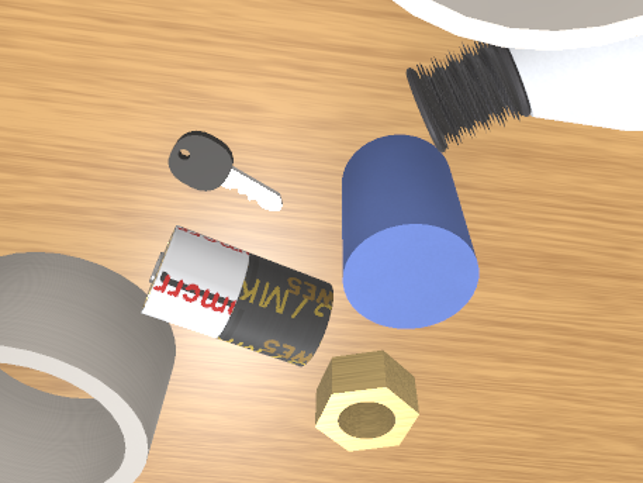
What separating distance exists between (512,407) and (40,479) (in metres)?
0.205

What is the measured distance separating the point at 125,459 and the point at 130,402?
3.1 cm

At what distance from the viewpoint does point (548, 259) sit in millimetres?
237

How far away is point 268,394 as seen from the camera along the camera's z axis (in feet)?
0.937

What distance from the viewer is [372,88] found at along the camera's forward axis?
19.7 cm

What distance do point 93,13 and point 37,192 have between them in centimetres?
7.1

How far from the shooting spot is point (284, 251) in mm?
237

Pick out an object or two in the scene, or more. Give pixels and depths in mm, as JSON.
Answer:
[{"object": "nut", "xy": [366, 417], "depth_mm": 279}, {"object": "battery", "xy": [239, 297], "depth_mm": 213}, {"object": "cylinder", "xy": [404, 235], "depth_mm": 167}, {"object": "key", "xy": [215, 169], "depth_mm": 213}, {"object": "bulb", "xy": [614, 73], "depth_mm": 138}]

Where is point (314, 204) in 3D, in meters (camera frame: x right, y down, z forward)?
(-0.002, -0.013, 0.224)

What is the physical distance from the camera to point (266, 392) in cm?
28.5

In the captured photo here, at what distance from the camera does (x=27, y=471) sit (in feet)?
0.846

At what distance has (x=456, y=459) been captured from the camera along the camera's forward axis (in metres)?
0.312

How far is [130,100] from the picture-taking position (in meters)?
0.202

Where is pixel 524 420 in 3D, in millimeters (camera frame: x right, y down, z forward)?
(95, 84, 293)
